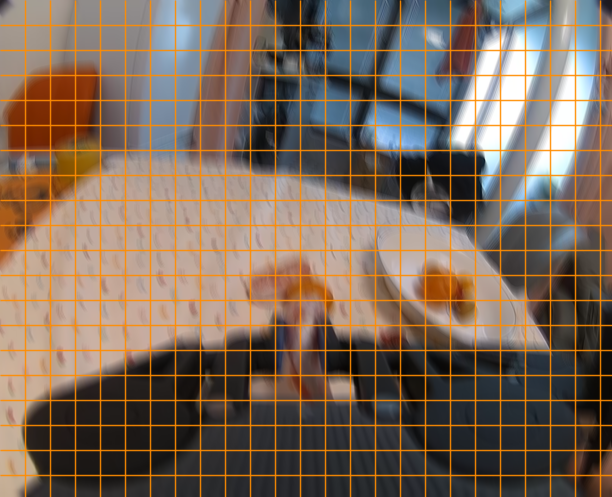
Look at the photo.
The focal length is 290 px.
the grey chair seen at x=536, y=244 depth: 34 inches
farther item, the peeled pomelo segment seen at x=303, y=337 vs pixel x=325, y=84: pixel x=325, y=84
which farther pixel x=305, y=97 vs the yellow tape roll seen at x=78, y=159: pixel x=305, y=97
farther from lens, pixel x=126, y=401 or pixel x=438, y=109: pixel x=438, y=109
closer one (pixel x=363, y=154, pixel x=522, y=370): pixel x=522, y=370
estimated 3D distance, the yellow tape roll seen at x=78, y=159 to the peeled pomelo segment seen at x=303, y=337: 16 inches
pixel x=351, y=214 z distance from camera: 18 inches
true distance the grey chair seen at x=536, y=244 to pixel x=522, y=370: 43 inches
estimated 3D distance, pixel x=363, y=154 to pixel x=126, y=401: 100 inches
